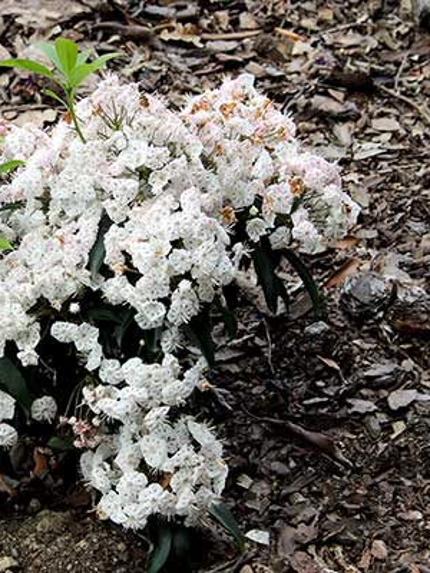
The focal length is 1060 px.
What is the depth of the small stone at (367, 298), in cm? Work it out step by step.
Endpoints: (339, 295), (396, 295)
Physical size ≈ 17.8 cm
Size in the image = 396 - 339 = 57 px
Depth = focal length × physical size / size in the image = 1060 × 17.8 / 57 = 331.0 cm
